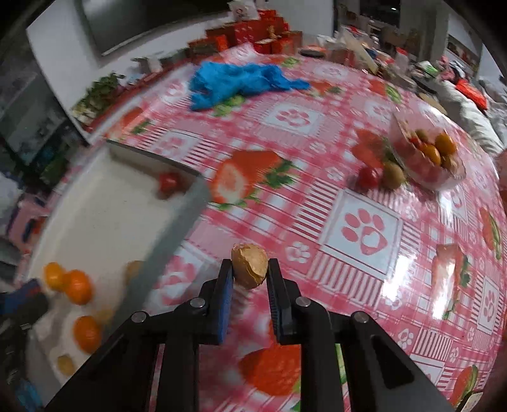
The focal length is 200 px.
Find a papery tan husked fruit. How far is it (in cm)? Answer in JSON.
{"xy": [249, 258], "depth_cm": 10.8}
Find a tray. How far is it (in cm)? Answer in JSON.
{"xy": [110, 221], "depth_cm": 18.6}
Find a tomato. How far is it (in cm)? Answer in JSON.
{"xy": [368, 177], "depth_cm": 16.0}
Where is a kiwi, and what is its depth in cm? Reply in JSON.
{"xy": [393, 177], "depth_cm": 15.4}
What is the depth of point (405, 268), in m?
0.129
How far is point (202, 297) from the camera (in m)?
0.086
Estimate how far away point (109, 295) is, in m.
0.146
